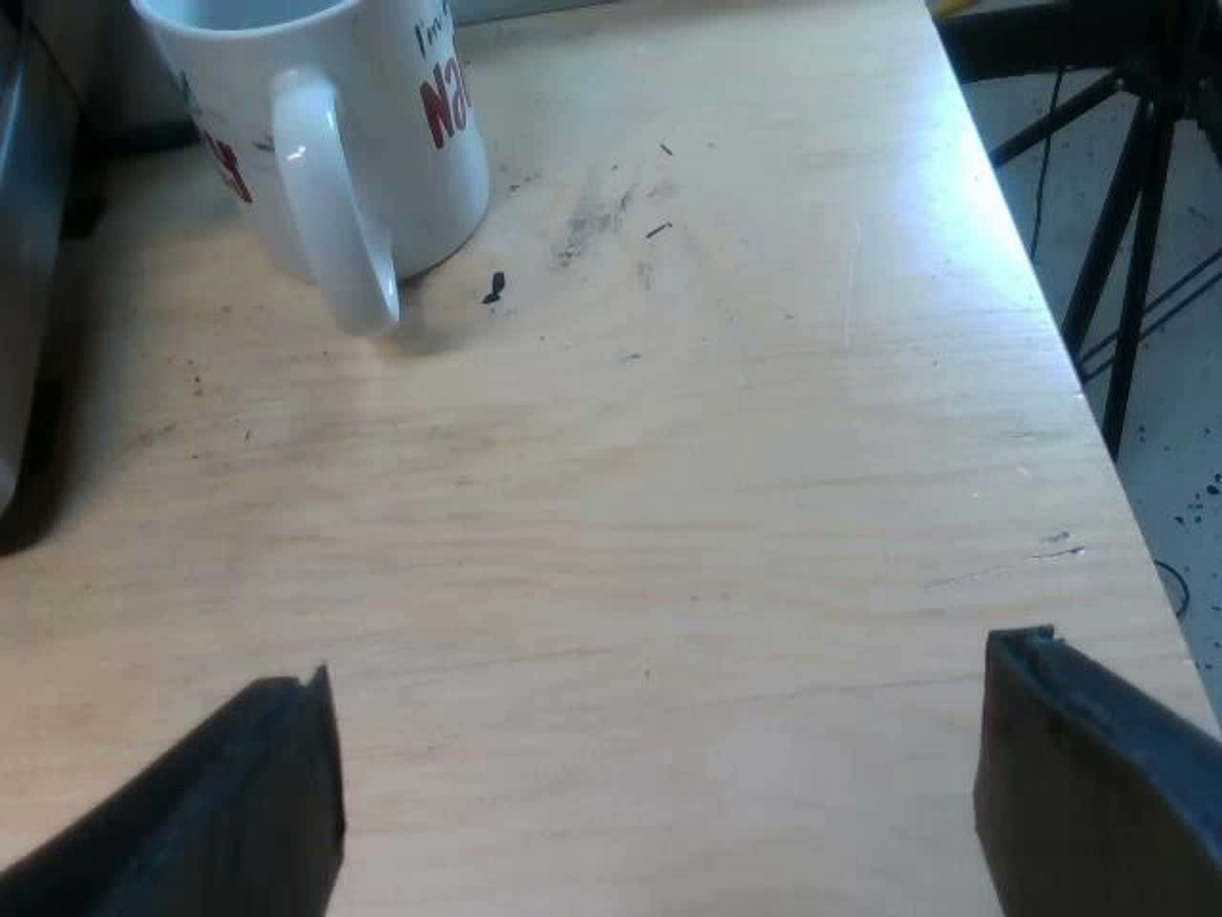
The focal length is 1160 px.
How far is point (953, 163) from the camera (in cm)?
37.8
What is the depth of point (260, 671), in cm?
30.1
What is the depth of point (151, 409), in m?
0.350
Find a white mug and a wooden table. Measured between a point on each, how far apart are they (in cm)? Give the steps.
White mug: at (337, 134), depth ≈ 29.3 cm
Wooden table: at (728, 478), depth ≈ 32.0 cm
Offset in the image plane ≈ 13.2 cm
Depth offset = 32.0 − 29.3 = 2.7 cm
Total distance = √(offset in the image plane² + depth offset²) = √(13.2² + 2.7²) = 13.5 cm
